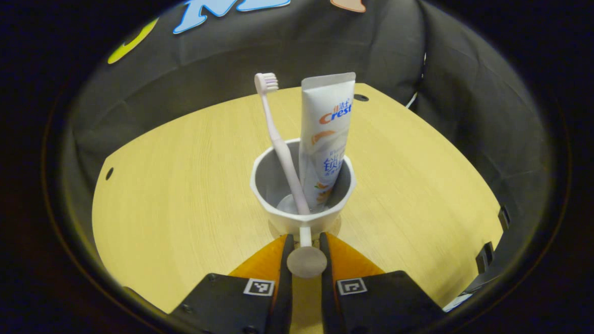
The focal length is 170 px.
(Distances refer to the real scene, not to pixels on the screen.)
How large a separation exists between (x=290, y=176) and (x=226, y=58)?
0.483m

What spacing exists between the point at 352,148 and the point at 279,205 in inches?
7.60

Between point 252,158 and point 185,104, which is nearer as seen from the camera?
point 252,158

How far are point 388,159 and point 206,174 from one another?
0.345 m

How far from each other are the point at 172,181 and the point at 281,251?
10.79 inches

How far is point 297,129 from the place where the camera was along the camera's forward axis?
1.116ft

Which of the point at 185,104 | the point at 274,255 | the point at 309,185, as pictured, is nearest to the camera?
the point at 274,255

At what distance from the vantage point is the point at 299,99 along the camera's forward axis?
440 millimetres

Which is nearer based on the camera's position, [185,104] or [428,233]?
[428,233]

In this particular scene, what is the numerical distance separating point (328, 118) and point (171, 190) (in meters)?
0.306

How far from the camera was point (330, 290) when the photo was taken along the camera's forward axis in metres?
0.058

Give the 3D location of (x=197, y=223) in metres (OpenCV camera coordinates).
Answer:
(-0.154, 0.096, 0.201)

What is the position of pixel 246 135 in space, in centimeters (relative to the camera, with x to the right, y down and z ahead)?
(-11.0, -7.8, 33.1)

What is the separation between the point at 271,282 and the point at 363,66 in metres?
0.720

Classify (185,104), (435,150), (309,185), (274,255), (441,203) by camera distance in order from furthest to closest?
(185,104)
(435,150)
(441,203)
(309,185)
(274,255)

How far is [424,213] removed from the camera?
0.198m

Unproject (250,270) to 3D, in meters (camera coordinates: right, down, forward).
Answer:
(-0.030, 0.072, 0.078)

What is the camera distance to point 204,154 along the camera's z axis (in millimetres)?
294

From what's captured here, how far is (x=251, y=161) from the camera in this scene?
279 millimetres

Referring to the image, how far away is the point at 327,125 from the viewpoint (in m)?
0.088

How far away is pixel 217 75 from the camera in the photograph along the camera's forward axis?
0.384 metres

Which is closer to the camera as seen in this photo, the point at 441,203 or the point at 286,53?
the point at 441,203

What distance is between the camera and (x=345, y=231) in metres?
0.193
